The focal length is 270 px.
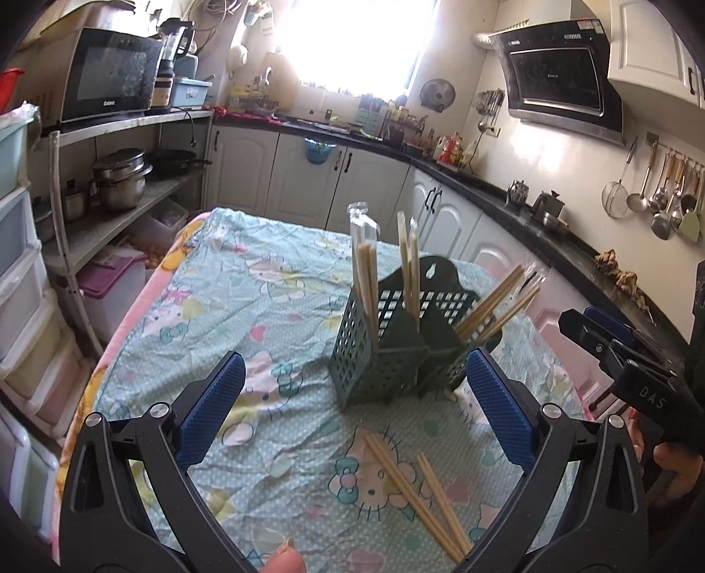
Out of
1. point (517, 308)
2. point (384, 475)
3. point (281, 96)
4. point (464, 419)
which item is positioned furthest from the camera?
point (281, 96)

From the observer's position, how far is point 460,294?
321 millimetres

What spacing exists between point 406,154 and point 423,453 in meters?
1.775

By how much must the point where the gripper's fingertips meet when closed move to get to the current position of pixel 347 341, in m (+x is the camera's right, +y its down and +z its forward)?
(-0.004, 0.026, 0.141)

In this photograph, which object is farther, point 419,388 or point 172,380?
point 419,388

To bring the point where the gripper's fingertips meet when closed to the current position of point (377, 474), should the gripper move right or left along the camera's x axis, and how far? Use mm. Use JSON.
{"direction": "right", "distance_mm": 25}

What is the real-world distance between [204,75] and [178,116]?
780mm

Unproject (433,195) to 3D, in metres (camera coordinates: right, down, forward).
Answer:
(0.406, -0.428, 1.272)

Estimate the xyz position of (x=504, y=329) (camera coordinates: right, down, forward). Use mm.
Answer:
(319, 101, 498)

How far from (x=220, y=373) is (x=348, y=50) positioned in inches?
91.71

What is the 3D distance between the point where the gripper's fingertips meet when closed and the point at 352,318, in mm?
127

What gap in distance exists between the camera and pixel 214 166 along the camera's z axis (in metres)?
1.393

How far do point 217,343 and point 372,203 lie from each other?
1534 mm

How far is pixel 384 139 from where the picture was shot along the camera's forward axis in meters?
1.809

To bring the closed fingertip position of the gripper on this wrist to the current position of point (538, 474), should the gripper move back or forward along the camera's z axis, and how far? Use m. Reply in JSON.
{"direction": "back", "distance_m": 0.090}

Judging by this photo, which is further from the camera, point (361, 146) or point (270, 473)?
point (361, 146)

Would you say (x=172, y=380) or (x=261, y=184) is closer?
(x=172, y=380)

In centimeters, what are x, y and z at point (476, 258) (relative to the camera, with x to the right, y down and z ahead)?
(45.3, -8.2, 91.7)

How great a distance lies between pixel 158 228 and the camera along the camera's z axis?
0.981m

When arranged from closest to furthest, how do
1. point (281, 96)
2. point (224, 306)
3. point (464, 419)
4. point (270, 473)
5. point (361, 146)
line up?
point (270, 473) → point (464, 419) → point (224, 306) → point (361, 146) → point (281, 96)

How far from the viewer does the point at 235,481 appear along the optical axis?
174mm

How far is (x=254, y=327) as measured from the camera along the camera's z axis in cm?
33.5

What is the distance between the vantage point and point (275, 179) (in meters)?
1.511

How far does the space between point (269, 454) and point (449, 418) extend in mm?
217

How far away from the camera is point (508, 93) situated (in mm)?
1205

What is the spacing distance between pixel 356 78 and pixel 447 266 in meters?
2.093

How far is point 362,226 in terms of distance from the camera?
186mm
